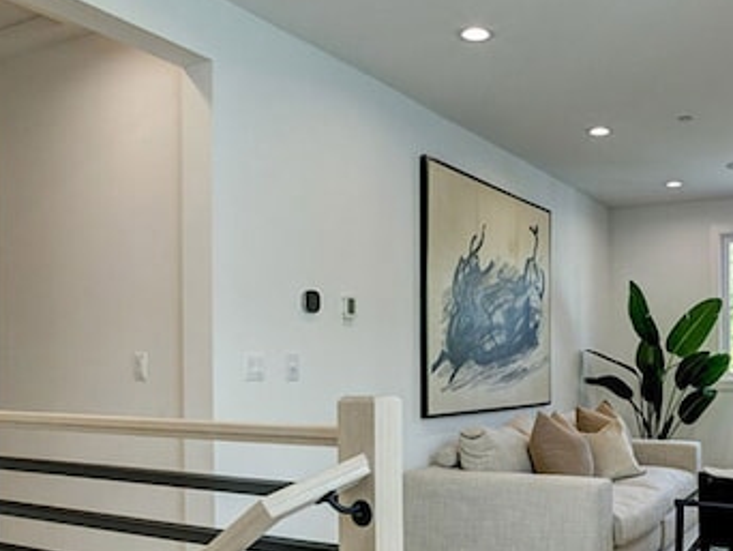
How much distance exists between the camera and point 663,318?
6925mm

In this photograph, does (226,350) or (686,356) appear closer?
(226,350)

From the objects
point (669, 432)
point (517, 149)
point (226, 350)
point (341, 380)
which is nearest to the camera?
point (226, 350)

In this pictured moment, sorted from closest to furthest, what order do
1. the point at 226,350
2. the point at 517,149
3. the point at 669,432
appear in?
the point at 226,350 < the point at 517,149 < the point at 669,432

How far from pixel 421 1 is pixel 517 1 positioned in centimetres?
39

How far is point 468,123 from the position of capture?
197 inches

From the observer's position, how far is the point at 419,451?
175 inches

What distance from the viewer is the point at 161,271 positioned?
3.56 m

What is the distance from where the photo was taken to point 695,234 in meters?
6.84

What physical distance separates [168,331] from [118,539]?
38.5 inches

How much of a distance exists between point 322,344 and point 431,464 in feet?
3.80

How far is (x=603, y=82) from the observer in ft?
13.7

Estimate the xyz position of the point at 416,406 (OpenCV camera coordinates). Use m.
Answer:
(0.28, 0.73, 4.45)

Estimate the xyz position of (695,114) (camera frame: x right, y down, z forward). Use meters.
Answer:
(1.91, -0.94, 4.59)

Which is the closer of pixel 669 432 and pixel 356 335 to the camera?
pixel 356 335

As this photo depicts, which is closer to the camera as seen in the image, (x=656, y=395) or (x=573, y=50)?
(x=573, y=50)

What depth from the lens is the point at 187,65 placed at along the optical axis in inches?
135

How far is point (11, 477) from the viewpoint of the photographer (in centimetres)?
412

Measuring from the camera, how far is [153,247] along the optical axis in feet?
11.8

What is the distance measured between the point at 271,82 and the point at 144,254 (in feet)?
2.98

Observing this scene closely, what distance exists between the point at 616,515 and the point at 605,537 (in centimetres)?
19

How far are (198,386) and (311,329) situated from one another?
655 mm

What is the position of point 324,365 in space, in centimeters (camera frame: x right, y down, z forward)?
(-19, 42, 380)
